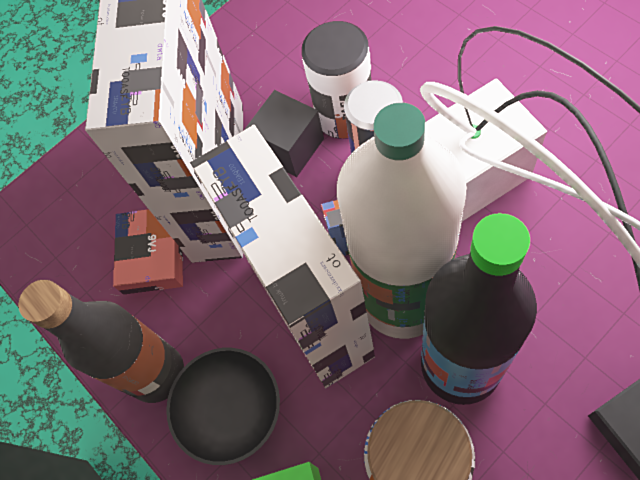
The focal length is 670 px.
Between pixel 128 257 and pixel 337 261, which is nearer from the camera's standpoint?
pixel 337 261

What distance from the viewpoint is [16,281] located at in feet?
2.399

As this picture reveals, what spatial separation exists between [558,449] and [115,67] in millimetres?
490

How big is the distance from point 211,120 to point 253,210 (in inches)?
6.89

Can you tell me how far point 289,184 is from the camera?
488mm

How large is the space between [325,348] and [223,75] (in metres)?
0.317

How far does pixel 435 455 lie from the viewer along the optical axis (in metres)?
0.500

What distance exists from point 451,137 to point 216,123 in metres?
0.223

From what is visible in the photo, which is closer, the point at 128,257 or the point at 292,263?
the point at 292,263

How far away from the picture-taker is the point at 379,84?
614 millimetres

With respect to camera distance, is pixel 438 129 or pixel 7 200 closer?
pixel 438 129

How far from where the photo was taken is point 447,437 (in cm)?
50.4

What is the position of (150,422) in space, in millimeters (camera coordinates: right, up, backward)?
(-164, -177, -653)

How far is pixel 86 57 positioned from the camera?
1926mm

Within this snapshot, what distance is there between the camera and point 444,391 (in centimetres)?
59.4

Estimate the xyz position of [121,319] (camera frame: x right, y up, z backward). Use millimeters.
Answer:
(-158, -63, -537)

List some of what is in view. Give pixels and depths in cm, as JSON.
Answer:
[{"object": "bowl", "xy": [223, 406], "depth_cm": 64.6}, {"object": "box", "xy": [289, 253], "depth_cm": 46.7}]

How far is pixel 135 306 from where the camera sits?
703mm
